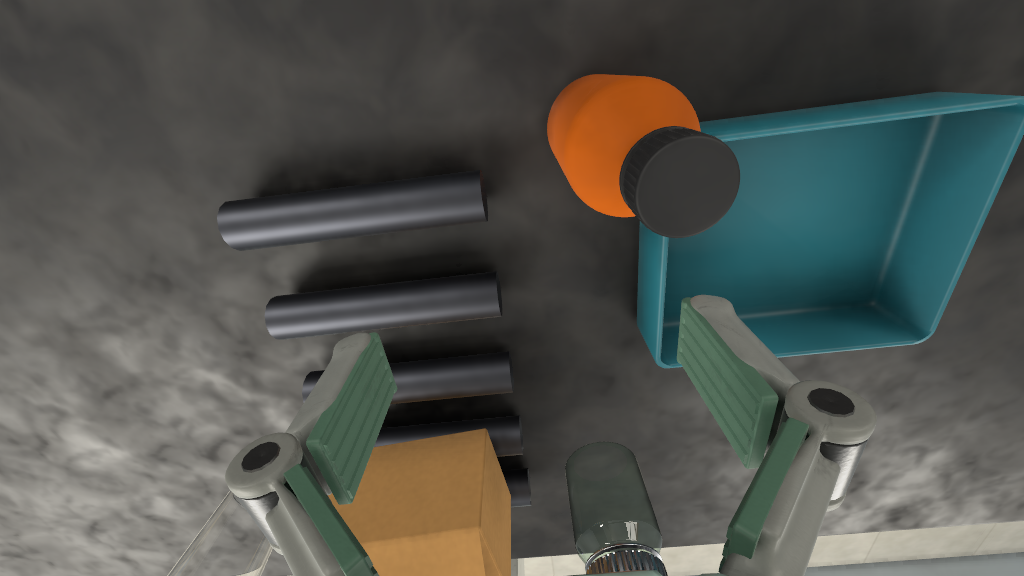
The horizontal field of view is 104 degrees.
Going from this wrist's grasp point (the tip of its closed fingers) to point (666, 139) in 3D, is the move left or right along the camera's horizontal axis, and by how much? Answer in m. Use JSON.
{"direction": "right", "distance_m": 0.037}

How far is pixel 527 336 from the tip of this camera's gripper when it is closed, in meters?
0.189

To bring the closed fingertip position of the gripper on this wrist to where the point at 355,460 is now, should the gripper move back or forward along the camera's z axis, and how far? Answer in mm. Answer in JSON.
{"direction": "back", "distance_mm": 28}

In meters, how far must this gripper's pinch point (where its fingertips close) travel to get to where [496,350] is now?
0.198

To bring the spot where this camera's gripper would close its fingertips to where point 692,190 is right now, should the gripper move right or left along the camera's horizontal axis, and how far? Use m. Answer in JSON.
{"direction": "right", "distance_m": 0.045}

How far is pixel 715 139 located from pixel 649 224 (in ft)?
0.091

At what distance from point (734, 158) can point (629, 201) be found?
0.030m

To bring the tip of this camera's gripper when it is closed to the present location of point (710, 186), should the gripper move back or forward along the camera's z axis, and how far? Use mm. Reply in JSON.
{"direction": "back", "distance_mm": 20}

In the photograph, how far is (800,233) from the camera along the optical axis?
27.8 cm

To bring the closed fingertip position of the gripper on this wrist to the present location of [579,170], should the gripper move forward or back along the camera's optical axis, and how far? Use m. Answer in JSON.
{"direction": "forward", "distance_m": 0.026}

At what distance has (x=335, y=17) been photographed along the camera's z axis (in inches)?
8.72

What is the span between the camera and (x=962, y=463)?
15.65 inches

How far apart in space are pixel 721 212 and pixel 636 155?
30 mm

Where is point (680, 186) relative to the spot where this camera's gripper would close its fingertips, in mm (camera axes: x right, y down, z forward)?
(41, -47, -20)

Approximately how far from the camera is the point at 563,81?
237mm

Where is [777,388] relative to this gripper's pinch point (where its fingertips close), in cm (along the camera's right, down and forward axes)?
(5.5, 0.4, -4.2)

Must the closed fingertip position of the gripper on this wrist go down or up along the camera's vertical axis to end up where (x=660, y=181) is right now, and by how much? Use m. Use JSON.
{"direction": "up", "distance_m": 0.049}

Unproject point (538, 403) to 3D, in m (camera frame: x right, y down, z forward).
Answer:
(0.023, 0.102, 0.357)

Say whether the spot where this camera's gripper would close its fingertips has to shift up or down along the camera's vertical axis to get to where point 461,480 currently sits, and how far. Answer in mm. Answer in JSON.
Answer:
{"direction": "down", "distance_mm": 116}

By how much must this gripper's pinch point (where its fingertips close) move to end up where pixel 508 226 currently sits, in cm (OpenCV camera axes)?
(-0.9, -6.1, 14.4)
